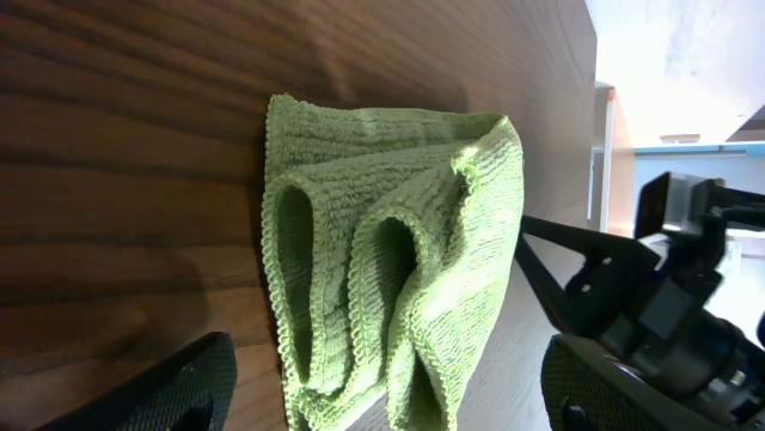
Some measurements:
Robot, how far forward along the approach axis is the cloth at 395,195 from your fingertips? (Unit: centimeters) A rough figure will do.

3

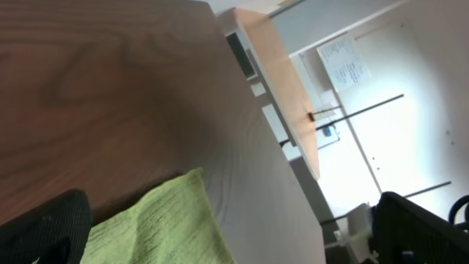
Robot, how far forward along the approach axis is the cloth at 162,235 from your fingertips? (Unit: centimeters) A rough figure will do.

15

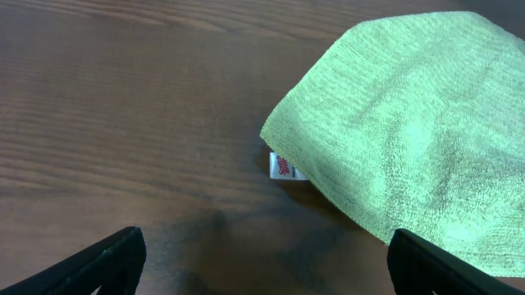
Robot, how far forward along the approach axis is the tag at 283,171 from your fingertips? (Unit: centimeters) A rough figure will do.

10

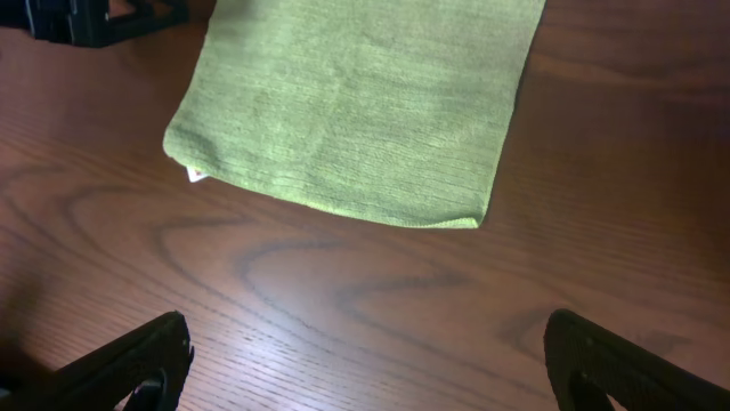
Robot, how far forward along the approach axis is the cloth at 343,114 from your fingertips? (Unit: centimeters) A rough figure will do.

26

